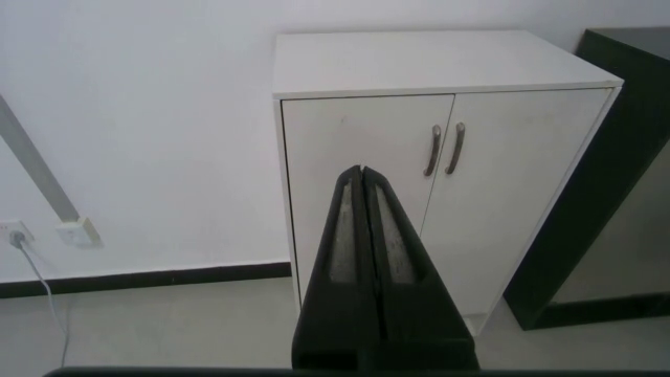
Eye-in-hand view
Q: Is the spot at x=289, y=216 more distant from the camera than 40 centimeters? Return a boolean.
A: True
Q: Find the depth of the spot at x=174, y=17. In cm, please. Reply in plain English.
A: 62.3 centimeters, roughly.
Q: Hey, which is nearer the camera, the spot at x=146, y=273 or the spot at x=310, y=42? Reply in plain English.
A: The spot at x=310, y=42, by the look of it.
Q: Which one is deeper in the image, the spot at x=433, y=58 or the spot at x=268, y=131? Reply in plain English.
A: My answer is the spot at x=268, y=131.
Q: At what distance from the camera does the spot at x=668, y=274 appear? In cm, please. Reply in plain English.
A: Its depth is about 92.5 centimeters.
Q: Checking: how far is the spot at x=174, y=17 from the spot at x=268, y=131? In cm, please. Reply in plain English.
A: Close to 28.2 centimeters.
